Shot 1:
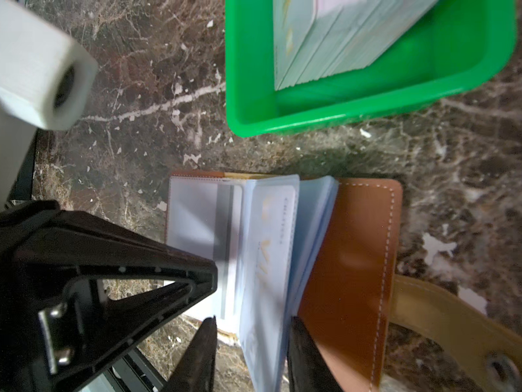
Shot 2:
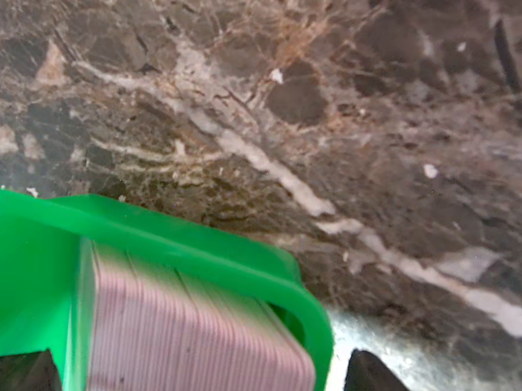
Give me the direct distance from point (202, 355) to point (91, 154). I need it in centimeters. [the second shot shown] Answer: 7.8
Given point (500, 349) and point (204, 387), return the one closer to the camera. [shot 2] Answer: point (204, 387)
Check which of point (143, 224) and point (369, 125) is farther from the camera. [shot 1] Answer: point (143, 224)
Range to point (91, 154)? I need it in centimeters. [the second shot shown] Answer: 12.7
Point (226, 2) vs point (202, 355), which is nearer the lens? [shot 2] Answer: point (202, 355)
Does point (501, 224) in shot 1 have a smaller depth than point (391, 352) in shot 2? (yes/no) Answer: Yes
